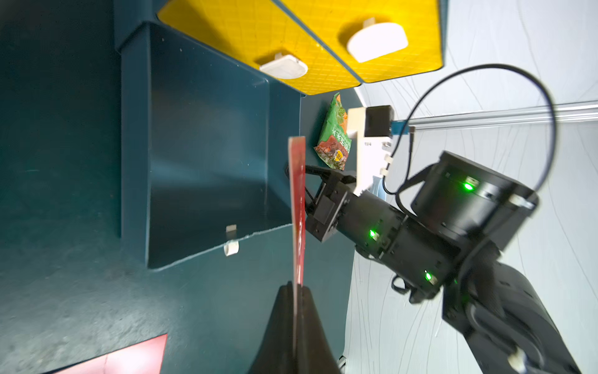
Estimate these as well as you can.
Operator: Does the camera see point (474, 113) at a greater distance than point (186, 158)? Write 1 for yes and 0 for no.
Robot: 1
Operator: At what distance from the camera does point (307, 48) appear? (in centimeters)
Robot: 16.5 centimetres
Operator: Give the 3D distance separating point (75, 243) and point (397, 35). (in centimeters)
Robot: 27.4 centimetres
Operator: Between point (397, 35) and point (232, 135), what's closest to the camera?
Robot: point (397, 35)
Operator: Let me check the distance from point (170, 99) to point (307, 48). (in centimeters)
Robot: 14.1 centimetres
